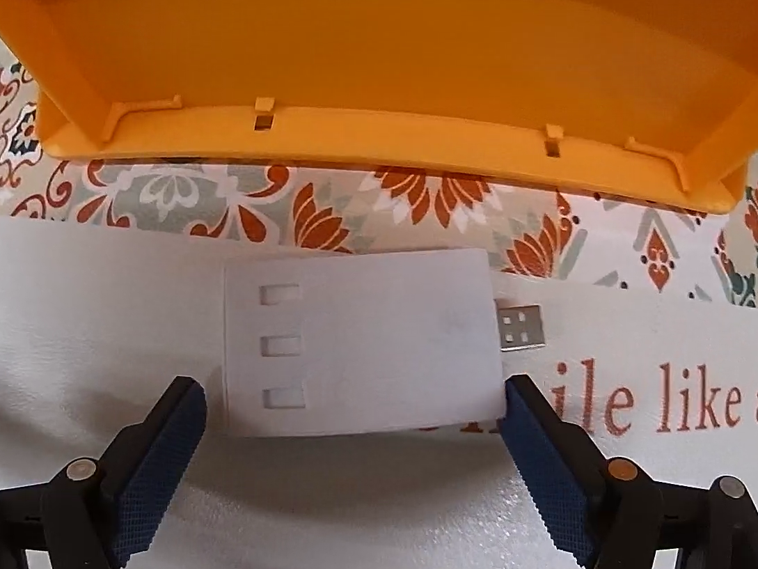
Q1. Width across the white card-shaped gadget, please. Roughly is fine.
A1. That'd be about 5 cm.

Q2. Actual length of the white card-shaped gadget, please. Roughly is fine.
A2. It comes to about 7 cm.

Q3. From the camera, how far is the white card-shaped gadget? Roughly is fine.
A3. The camera is 11 cm from the white card-shaped gadget.

